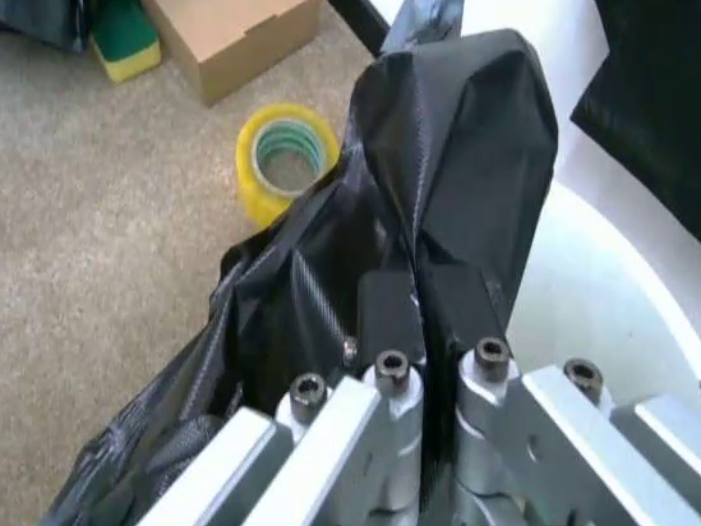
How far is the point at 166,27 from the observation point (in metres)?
0.530

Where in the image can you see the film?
(462, 160)

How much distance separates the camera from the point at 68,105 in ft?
1.687

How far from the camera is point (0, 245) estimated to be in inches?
17.44

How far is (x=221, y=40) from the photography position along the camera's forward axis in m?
0.517

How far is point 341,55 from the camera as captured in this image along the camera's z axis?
2.043 ft

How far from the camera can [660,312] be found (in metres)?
0.226

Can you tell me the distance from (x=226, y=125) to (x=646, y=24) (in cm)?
45.4

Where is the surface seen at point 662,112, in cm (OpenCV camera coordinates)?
(23.6, -8.5, 30.0)

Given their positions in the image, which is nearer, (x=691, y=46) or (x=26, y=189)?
(x=691, y=46)

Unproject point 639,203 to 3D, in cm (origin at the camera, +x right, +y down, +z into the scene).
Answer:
(30.2, -4.6, 41.8)

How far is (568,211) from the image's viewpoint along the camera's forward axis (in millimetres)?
251

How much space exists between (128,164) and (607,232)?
49.6cm

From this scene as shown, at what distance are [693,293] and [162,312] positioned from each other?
553 millimetres

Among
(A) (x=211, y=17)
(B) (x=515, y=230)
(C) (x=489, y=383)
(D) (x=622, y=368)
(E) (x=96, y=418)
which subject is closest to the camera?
(C) (x=489, y=383)

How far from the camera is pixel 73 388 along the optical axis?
0.408 meters

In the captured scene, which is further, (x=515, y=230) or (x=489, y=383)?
(x=515, y=230)

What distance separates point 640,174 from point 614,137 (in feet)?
0.103
